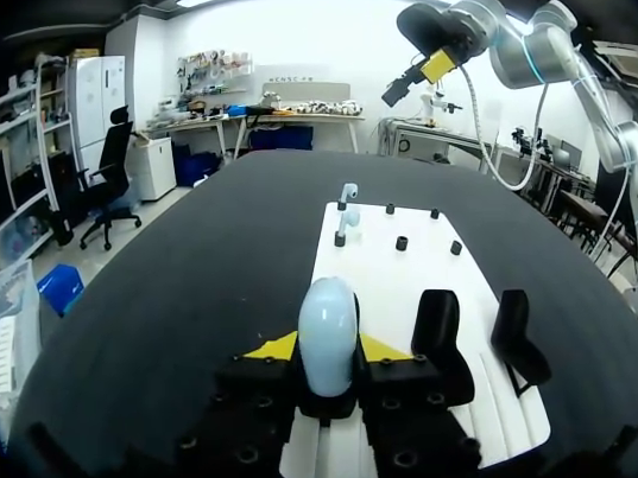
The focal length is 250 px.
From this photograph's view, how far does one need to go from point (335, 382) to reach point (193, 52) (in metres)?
3.880

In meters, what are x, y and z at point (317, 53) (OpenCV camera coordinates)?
(-0.046, -2.205, 2.391)

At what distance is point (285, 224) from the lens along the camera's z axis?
292mm

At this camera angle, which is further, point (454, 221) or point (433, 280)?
point (454, 221)

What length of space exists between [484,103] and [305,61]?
227.5 centimetres

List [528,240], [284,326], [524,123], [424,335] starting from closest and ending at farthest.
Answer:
[424,335], [284,326], [528,240], [524,123]

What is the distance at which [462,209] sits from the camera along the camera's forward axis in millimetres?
356

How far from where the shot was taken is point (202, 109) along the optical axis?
2.721 m

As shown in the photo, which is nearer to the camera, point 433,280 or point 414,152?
point 433,280

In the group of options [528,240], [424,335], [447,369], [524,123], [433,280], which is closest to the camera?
[447,369]

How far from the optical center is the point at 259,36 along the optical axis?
2.292 meters

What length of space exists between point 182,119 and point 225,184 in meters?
2.918

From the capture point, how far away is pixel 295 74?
2.532 meters

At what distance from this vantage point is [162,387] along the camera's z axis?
0.378 ft

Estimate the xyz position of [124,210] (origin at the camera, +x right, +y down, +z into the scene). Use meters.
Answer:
(-1.903, -0.277, 1.889)

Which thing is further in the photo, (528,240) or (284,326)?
(528,240)

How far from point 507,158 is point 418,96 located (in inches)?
62.48

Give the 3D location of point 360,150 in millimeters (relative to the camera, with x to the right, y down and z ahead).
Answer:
(510, -1114, 2963)

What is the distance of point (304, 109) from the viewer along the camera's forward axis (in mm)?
2478

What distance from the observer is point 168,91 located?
264.9 cm

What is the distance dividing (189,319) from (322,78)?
308.3cm

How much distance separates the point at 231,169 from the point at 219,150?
9.028 ft

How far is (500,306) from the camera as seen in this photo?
0.126m
